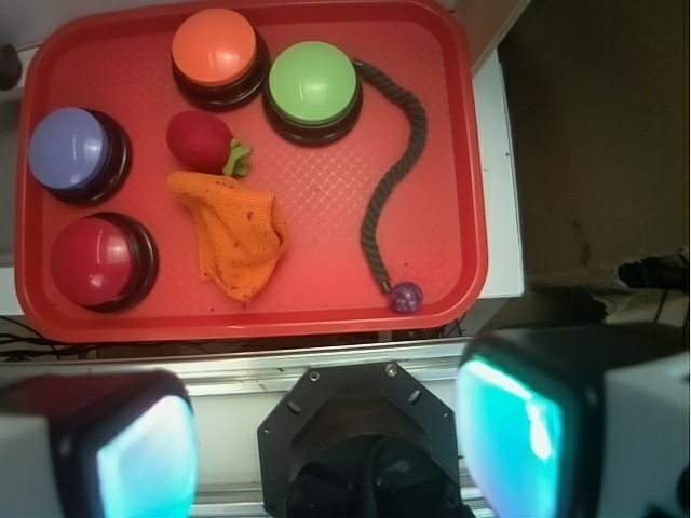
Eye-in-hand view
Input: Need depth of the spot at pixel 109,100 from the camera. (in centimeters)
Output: ~31 cm
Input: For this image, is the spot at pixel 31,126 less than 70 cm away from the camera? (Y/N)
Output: Y
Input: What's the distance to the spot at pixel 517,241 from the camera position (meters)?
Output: ~0.31 m
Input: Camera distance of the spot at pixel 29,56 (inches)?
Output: ~12 in
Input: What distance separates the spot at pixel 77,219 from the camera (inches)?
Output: ~11 in
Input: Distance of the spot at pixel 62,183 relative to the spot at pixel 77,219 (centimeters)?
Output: ~3 cm
